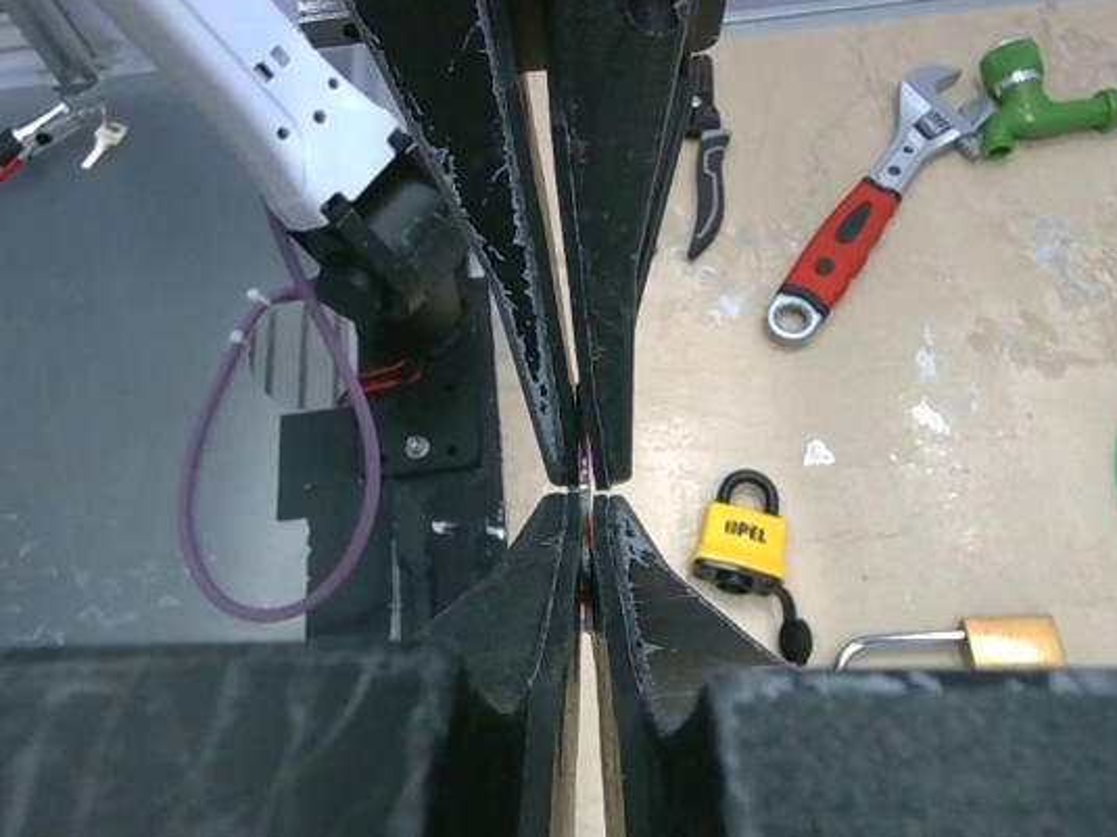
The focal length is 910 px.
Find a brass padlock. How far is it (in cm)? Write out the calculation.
Location: (1005, 641)
Edges: (841, 649), (1058, 640)
Apparent size = sqrt((1058 - 841)^2 + (649 - 640)^2) = 217 px
Physical size: about 10.6 cm
Depth = focal length * physical size / apparent size = 910 * 10.6 / 217 = 44.5 cm
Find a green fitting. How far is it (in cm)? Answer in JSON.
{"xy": [1030, 117], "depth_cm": 59.8}
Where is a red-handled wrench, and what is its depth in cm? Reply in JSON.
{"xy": [938, 124], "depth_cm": 61.0}
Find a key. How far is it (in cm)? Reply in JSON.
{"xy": [107, 134], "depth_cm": 64.2}
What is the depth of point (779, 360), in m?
0.547
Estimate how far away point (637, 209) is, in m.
0.127
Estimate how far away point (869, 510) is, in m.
0.500
